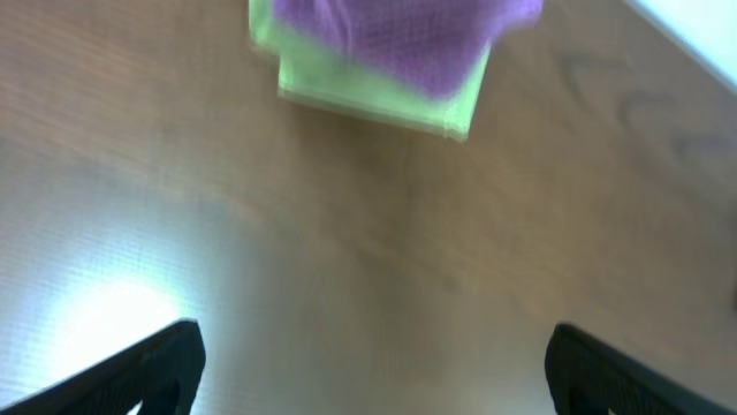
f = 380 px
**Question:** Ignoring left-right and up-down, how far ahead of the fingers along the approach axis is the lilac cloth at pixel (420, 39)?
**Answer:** 17.7 centimetres.

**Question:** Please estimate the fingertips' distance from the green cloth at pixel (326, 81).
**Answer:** 20.2 centimetres.

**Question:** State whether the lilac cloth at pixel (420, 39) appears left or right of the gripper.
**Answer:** Right.

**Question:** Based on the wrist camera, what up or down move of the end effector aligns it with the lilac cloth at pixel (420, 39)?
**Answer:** Up 6.5 centimetres.

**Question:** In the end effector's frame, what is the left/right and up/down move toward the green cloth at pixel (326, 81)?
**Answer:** Left 3.0 centimetres; up 3.8 centimetres.

